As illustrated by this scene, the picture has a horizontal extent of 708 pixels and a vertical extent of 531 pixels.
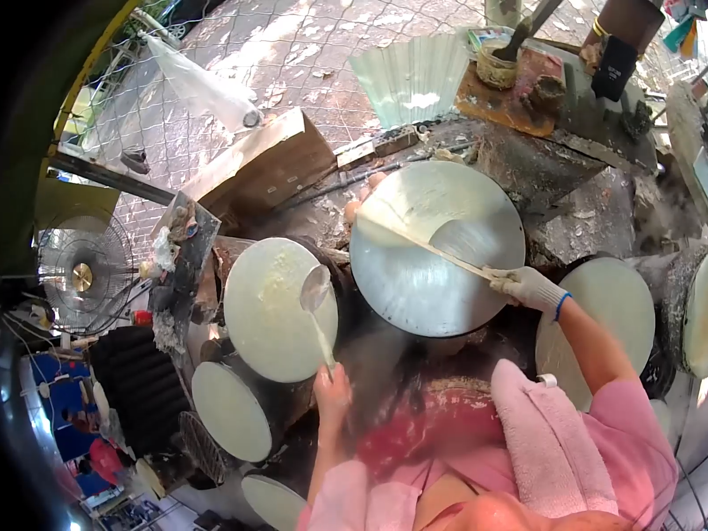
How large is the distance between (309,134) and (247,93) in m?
0.50

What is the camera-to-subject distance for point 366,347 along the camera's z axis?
1384 millimetres

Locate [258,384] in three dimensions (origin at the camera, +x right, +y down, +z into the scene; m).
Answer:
(-0.304, 0.351, 0.741)

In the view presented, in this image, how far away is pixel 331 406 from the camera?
42.1cm

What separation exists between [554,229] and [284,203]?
1.55 m

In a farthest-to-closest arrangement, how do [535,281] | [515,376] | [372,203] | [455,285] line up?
[372,203] > [455,285] > [535,281] > [515,376]

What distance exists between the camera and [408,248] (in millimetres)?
572

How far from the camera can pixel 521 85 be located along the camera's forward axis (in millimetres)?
400

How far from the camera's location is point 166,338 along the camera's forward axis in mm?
832

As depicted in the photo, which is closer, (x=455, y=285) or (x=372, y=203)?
(x=455, y=285)

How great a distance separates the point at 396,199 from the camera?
23.66 inches

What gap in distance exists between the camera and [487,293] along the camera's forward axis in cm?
52.9

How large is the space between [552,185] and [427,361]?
0.98 meters

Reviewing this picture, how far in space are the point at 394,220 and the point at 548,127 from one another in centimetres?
38.9

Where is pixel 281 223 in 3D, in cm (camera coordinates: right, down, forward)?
(-44.9, -26.0, 162.7)

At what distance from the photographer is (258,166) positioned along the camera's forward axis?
148.5cm

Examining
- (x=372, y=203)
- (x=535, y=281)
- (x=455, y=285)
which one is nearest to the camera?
(x=535, y=281)

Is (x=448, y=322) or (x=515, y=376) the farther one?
(x=448, y=322)

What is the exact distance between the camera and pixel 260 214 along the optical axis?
1.64m

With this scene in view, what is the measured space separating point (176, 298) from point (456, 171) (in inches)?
39.58

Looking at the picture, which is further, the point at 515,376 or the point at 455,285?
the point at 455,285

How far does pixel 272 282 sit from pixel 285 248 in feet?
0.31

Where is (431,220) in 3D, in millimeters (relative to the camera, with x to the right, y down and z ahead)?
(161, -97, 555)
